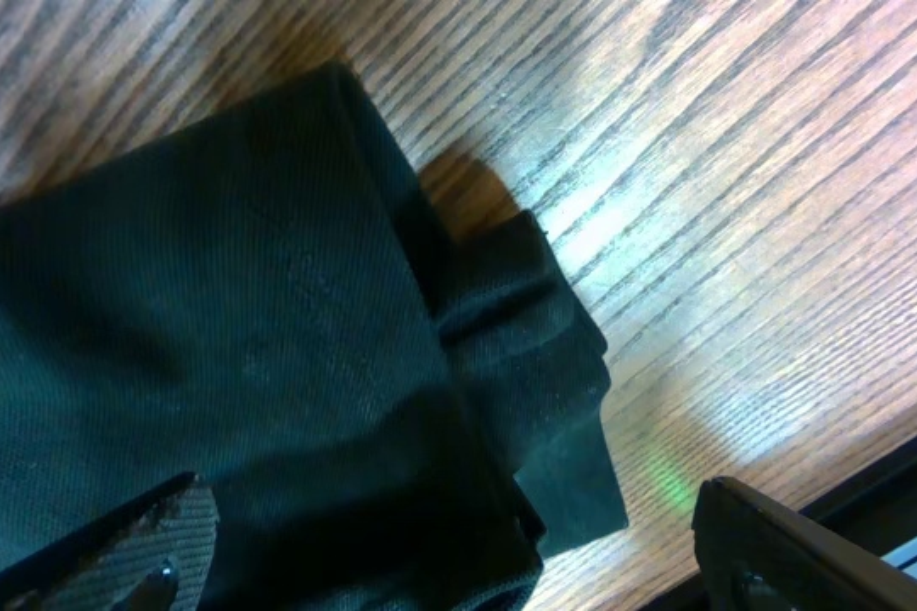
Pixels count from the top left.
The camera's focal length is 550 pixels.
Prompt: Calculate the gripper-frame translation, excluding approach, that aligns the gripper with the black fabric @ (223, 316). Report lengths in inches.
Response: For the TCP to aim directly at the black fabric @ (223, 316), the required in-plane correction is 1.6 inches to the left and 1.1 inches up.

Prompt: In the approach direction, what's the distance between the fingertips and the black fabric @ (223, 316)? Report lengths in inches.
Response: The along-axis distance from the fingertips to the black fabric @ (223, 316) works out to 0.7 inches.

